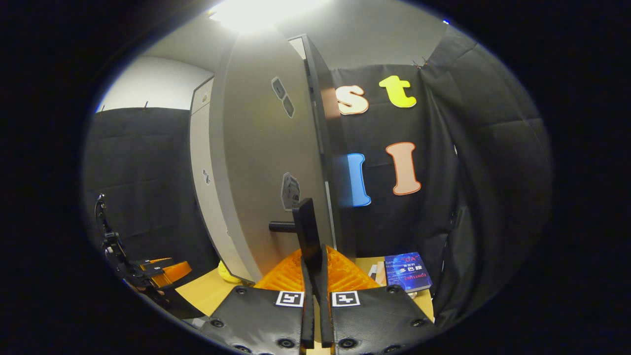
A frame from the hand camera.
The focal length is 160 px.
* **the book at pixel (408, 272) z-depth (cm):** 47
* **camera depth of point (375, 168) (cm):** 81
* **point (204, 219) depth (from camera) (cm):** 53
